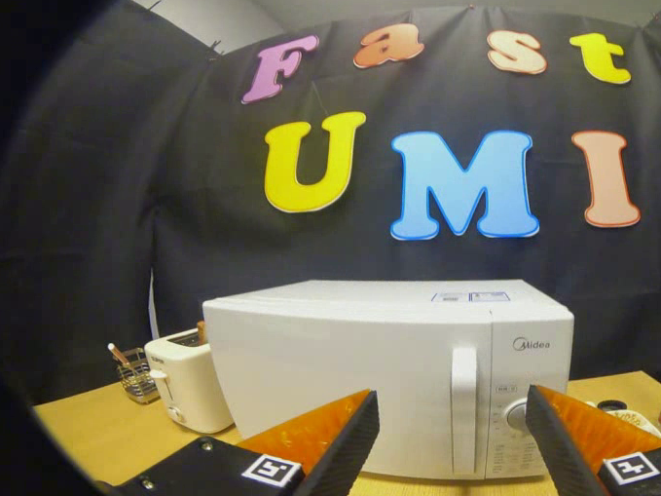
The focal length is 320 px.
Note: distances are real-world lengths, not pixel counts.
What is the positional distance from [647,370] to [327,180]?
98.8cm

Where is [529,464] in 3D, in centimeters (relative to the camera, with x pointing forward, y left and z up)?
(20.1, -16.9, -25.2)

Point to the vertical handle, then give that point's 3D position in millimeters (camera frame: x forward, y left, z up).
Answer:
(463,410), at (216, -99, -156)

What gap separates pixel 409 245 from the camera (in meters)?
0.71

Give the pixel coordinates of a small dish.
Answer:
(627,415)

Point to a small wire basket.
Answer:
[135, 377]

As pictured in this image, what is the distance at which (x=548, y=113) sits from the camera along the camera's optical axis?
60.7 cm

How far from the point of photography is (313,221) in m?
0.81

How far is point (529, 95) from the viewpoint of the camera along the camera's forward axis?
0.64 m

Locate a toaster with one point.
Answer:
[189,381]

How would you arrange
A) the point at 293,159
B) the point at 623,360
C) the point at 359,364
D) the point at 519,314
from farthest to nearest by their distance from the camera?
the point at 293,159 → the point at 623,360 → the point at 359,364 → the point at 519,314

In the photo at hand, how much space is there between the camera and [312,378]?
0.30 metres

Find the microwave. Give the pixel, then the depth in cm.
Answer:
[369, 362], 26.9 cm

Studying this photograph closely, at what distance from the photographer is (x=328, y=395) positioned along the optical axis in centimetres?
28.9

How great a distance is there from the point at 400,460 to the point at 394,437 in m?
0.04

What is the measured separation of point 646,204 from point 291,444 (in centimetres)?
85.9

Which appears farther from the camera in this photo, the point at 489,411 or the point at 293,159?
the point at 293,159

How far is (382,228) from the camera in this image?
29.09 inches

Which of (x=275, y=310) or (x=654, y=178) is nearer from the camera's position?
(x=275, y=310)

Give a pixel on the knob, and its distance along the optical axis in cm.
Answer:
(517, 415), 20.4 cm

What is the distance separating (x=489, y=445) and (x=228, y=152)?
106.1 centimetres

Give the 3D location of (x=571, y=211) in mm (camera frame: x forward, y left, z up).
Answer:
(556, -523, 105)

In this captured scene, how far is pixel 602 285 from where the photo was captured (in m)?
0.50
